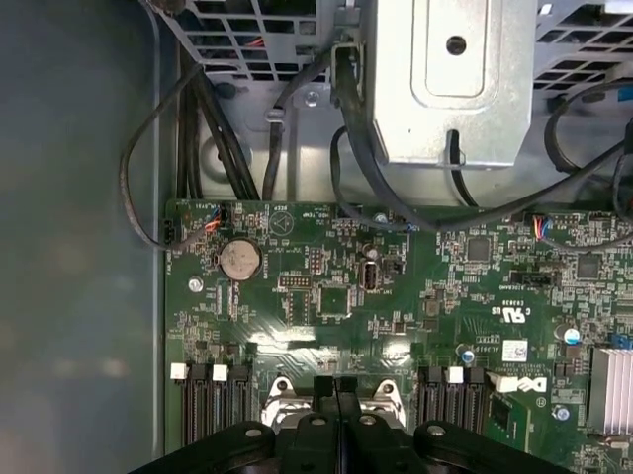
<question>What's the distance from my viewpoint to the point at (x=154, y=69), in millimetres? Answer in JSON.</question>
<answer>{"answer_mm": 188}</answer>
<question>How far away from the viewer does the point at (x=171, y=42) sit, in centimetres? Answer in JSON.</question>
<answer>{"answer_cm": 19.6}</answer>
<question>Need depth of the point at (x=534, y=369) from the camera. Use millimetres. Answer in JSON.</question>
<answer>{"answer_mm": 206}</answer>
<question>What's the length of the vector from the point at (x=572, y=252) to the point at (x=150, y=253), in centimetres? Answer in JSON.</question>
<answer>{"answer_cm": 21.5}</answer>
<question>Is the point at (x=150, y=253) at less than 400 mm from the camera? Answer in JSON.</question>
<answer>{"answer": true}</answer>
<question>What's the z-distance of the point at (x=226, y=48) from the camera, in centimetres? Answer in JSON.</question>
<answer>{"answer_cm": 16.6}</answer>
